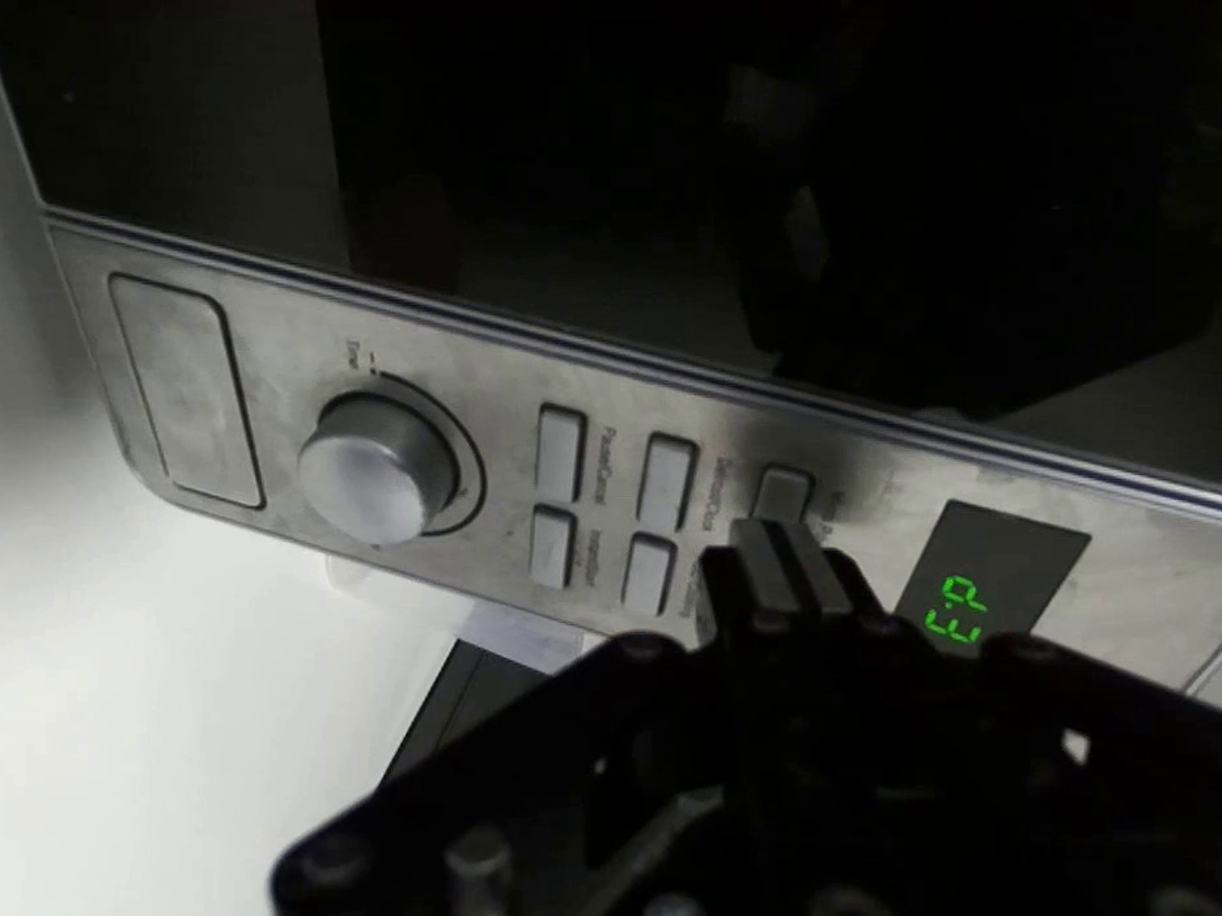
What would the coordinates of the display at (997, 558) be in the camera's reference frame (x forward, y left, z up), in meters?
(0.172, -0.068, -0.015)
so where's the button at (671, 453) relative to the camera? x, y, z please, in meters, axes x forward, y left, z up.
(0.178, -0.010, 0.004)
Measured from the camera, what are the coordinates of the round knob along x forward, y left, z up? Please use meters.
(0.188, 0.047, 0.002)
